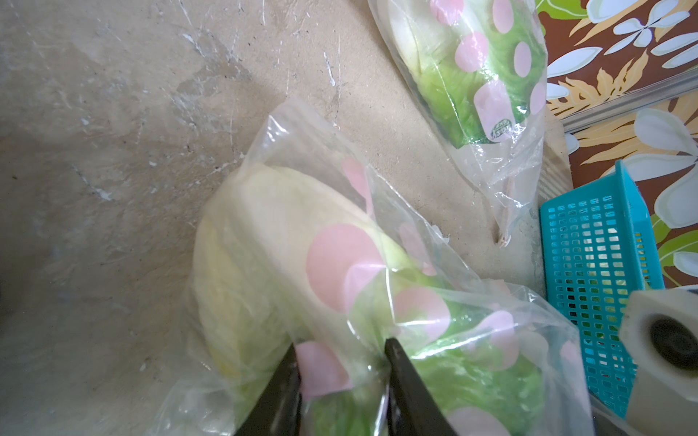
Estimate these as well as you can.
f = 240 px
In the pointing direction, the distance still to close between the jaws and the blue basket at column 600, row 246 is 21 cm.
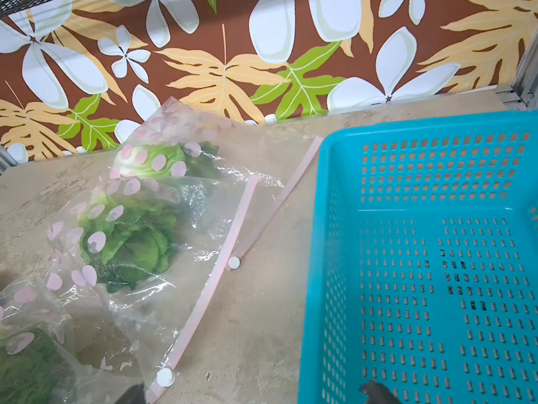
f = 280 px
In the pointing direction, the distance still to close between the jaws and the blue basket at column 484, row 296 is 18 cm.
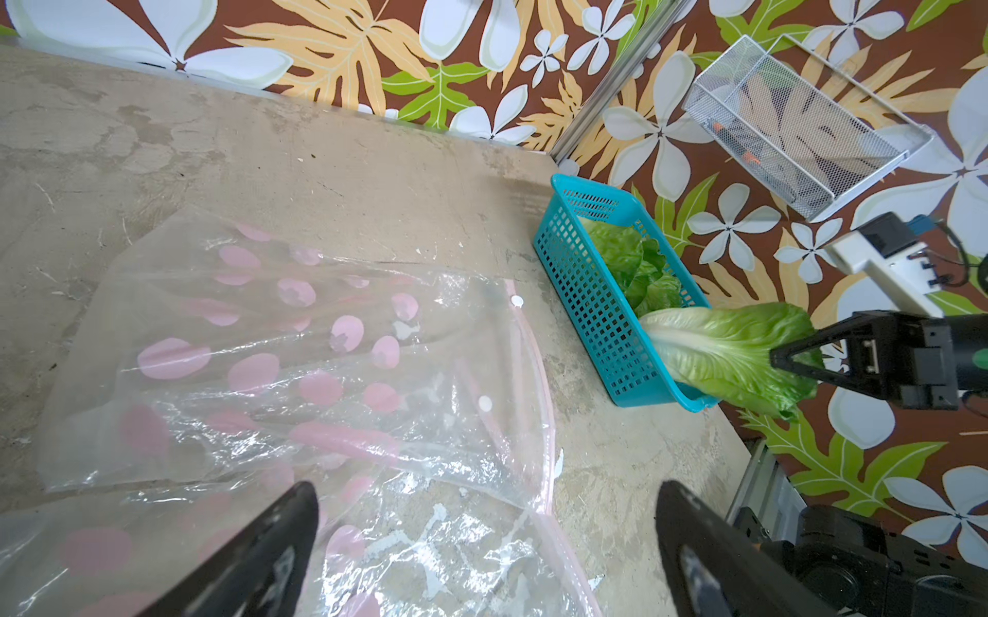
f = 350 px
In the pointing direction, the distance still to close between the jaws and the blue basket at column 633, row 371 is 29 cm.
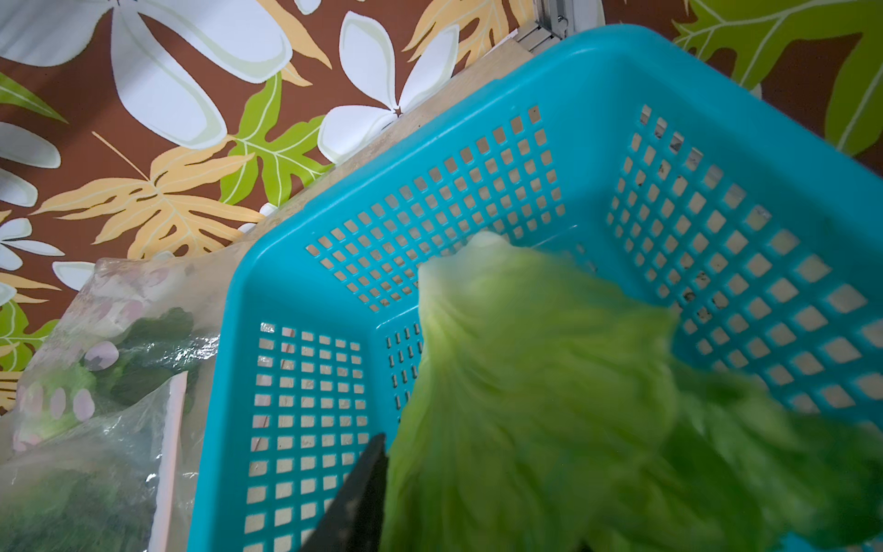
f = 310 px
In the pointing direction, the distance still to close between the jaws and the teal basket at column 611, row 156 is 12 cm.
